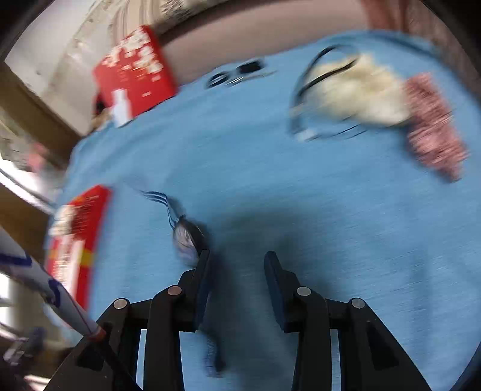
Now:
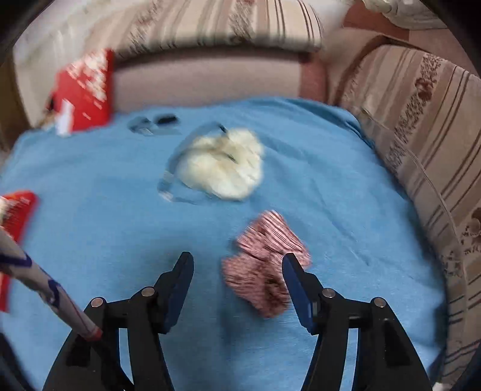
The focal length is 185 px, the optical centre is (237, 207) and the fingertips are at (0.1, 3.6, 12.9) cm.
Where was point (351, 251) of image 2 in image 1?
out of view
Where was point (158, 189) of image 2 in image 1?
[286, 130]
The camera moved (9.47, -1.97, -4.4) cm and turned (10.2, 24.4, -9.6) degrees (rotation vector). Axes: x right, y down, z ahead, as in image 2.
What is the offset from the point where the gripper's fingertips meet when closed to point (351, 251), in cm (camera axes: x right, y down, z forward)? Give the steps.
Match in image 1: out of view, so can't triangulate
Depth ≈ 19.2 cm
Right of the camera ≈ 14.0 cm
Down from the camera ≈ 5.4 cm
Offset = (right, down, depth) - fingertips = (14.0, 5.4, 19.2) - (0.1, 3.6, 12.9) = (13.9, 1.8, 6.3) cm
Is that point where the fingertips would close? no
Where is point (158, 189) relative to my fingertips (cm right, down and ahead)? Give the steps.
Match in image 1: (286, 130)
Lens distortion: too large to triangulate
Depth ≈ 24.7 cm
Right of the camera ≈ -11.3 cm
Down from the camera ≈ -2.7 cm
Offset = (right, down, depth) - fingertips = (-11.3, -2.7, 24.7) - (0.1, 3.6, 12.9) = (-11.4, -6.3, 11.8) cm
Is that point where the fingertips would close? no
